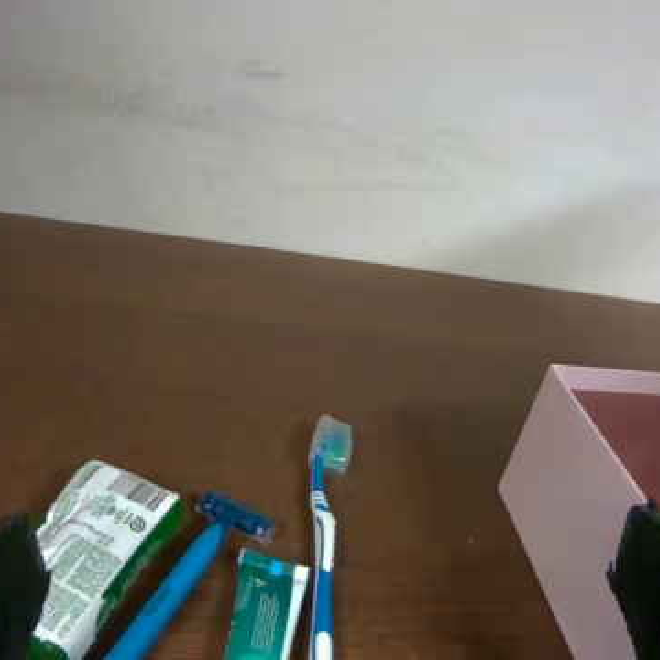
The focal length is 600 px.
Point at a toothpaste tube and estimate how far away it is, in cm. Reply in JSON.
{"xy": [274, 580], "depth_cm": 27.1}
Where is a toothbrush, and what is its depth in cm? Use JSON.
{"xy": [330, 442], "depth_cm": 35.6}
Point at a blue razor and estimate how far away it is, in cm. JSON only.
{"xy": [230, 514], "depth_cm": 30.0}
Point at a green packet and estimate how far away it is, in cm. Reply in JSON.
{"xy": [116, 514], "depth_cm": 26.2}
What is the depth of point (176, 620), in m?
0.257
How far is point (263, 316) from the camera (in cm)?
49.9
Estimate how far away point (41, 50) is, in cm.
52.6
